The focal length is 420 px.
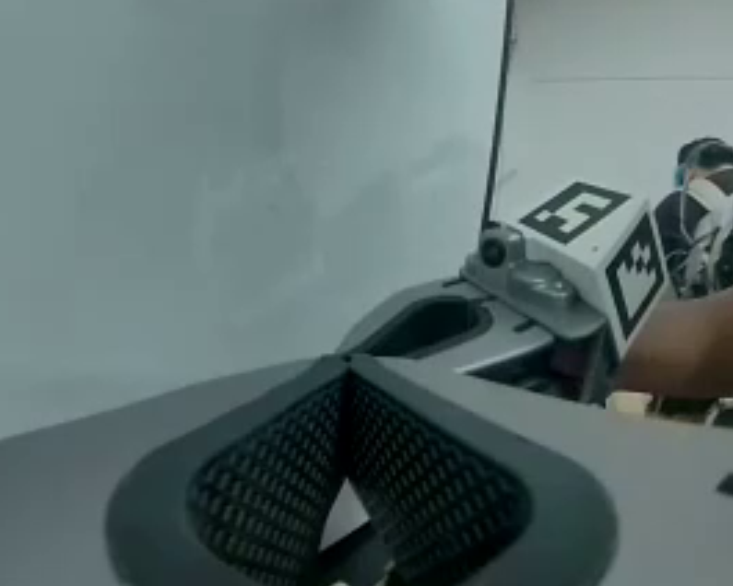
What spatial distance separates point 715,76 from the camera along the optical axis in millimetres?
1554

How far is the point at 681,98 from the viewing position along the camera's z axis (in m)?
1.648

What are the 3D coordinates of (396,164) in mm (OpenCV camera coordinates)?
(24, -95, 303)

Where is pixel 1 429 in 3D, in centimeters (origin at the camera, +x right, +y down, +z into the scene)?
(-12.8, 6.0, 12.7)

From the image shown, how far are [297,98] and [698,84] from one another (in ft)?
7.726

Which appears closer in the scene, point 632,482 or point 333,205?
point 632,482

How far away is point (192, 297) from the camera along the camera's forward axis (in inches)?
7.29

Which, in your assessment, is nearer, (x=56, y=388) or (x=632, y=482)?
(x=632, y=482)

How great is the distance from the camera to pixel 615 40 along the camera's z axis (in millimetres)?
1770

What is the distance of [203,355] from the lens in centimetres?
19.9

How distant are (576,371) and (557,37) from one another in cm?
241.7

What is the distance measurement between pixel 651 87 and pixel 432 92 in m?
2.123

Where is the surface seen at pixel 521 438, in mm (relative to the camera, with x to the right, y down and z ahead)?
(30, 30, 84)

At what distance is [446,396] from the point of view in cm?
9.9

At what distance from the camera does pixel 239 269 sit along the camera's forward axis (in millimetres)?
204

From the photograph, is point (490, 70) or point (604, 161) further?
point (604, 161)

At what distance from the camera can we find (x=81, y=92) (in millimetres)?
117

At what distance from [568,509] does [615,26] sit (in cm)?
257.5

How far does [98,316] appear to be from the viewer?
0.493 feet

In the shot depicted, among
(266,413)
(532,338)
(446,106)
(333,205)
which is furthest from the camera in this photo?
(446,106)

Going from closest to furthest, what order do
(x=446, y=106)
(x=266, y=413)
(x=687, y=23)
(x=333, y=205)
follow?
(x=266, y=413)
(x=333, y=205)
(x=446, y=106)
(x=687, y=23)

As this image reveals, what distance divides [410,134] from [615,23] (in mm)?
2342

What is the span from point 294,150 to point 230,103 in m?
0.049
